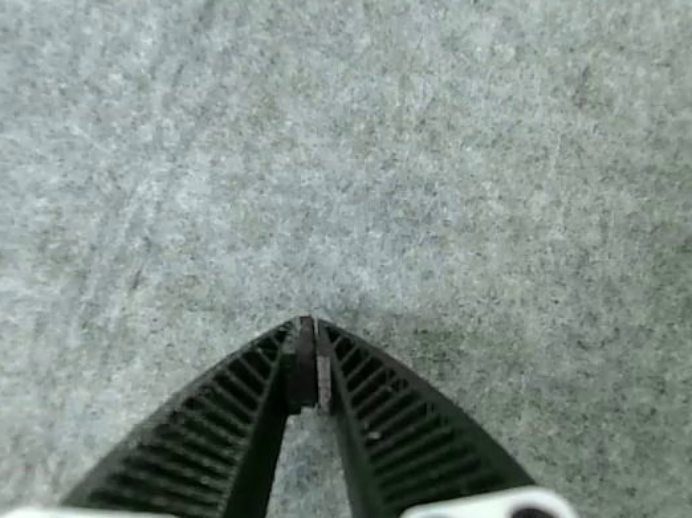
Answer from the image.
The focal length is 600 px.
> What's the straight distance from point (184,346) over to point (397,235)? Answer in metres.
0.061 metres
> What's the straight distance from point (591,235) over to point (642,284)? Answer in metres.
0.017 metres
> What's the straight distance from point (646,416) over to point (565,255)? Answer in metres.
0.043 metres
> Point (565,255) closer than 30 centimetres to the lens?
yes
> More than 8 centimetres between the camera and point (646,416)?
yes
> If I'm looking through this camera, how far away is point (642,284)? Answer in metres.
0.148 metres
